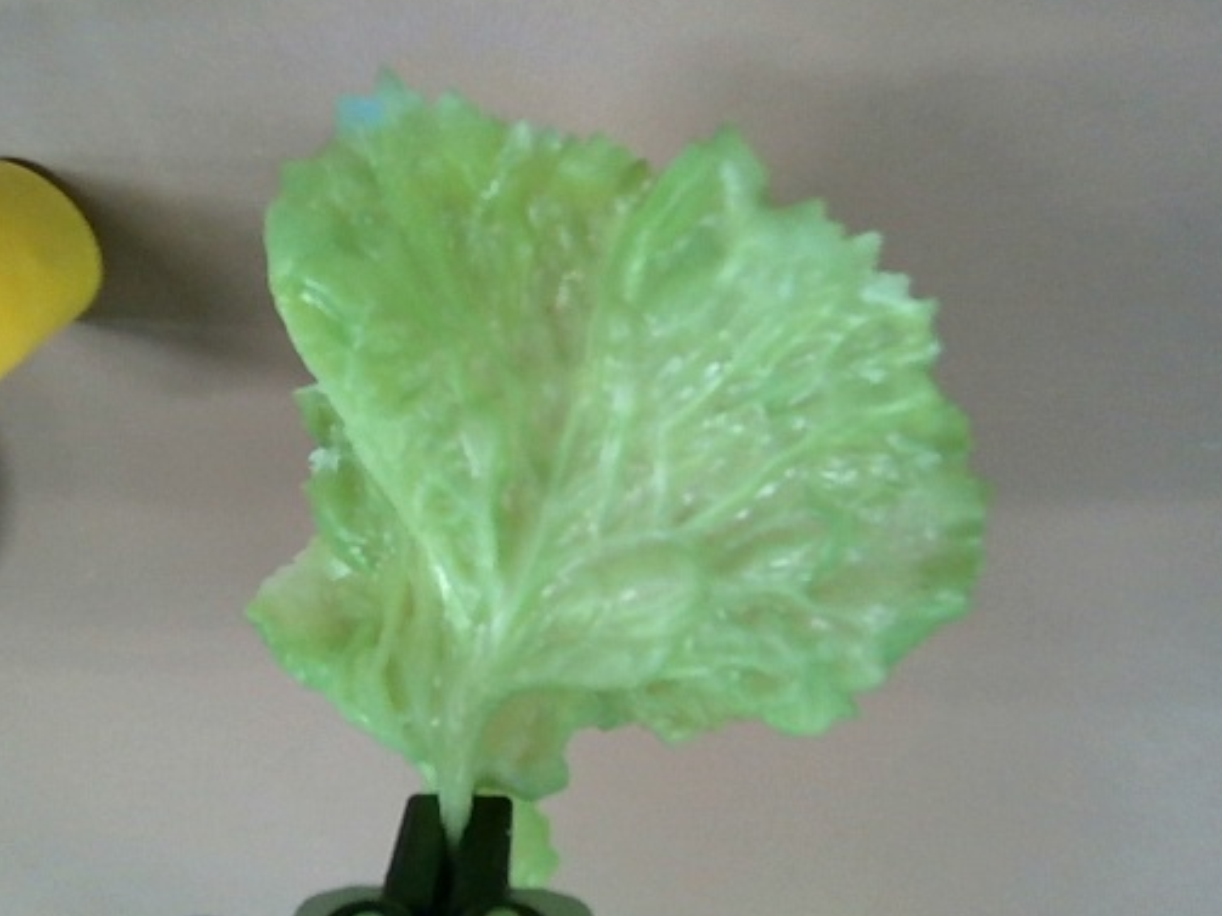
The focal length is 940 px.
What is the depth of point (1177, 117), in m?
0.196
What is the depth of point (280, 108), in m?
0.231
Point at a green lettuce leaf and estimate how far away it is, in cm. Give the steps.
Position in the image: (642, 465)
Endpoints: (315, 452), (971, 477)
Span in pixels = √((971 − 315)² + (477 − 452)²) = 656 px
Actual span ≈ 9.6 cm
Distance from the camera = focal length × actual span ÷ span in pixels = 940 × 9.6 ÷ 656 = 13.8 cm
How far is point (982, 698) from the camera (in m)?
0.304
